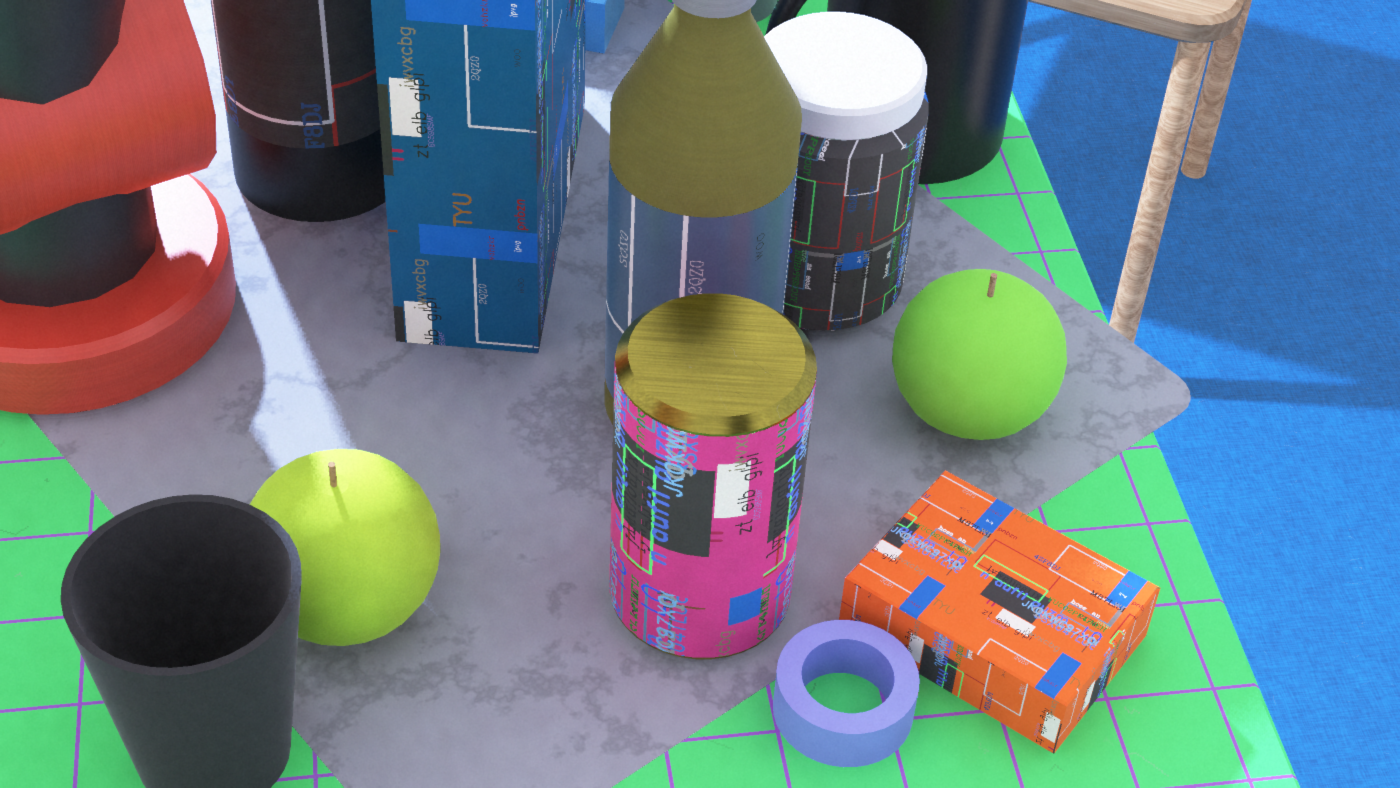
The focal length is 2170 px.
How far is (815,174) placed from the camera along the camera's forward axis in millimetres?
830

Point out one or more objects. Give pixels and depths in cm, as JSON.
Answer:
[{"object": "jar", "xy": [851, 164], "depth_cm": 82.6}, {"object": "box", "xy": [1001, 608], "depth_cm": 75.7}]

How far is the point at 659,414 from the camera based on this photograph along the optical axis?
2.260 feet

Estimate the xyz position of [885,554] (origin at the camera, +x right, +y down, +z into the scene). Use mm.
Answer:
(66, 57, 772)

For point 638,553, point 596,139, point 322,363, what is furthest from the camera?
point 596,139

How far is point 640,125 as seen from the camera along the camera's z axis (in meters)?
0.742

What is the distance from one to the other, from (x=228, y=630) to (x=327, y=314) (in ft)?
0.637

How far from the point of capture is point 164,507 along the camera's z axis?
695mm

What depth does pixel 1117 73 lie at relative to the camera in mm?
2596

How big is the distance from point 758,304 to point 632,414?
60mm

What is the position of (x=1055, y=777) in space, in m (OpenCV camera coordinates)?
(0.121, 0.131, 0.742)

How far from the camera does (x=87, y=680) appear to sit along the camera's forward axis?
752 millimetres

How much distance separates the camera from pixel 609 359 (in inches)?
32.75

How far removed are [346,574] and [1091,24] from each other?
2.094 meters

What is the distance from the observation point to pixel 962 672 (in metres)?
0.754

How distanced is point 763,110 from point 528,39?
0.092 m

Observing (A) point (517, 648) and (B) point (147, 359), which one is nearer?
(A) point (517, 648)

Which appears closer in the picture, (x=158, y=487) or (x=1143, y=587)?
(x=1143, y=587)
